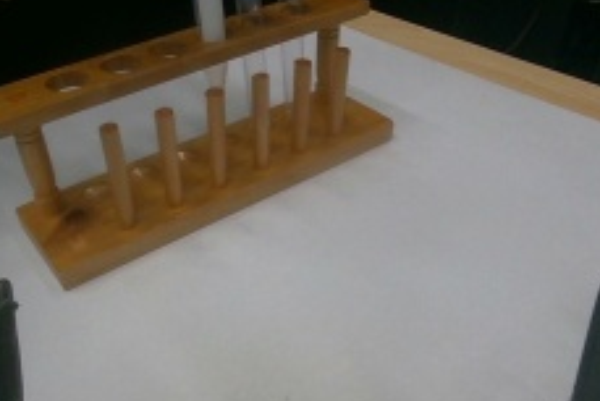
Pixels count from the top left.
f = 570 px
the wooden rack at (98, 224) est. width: 104 mm
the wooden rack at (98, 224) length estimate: 198 mm
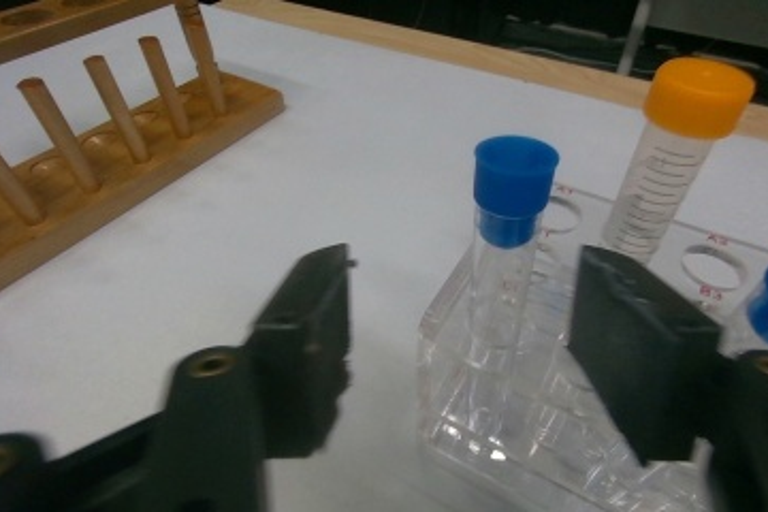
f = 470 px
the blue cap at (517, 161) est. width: 15 mm
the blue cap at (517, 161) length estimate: 23 mm
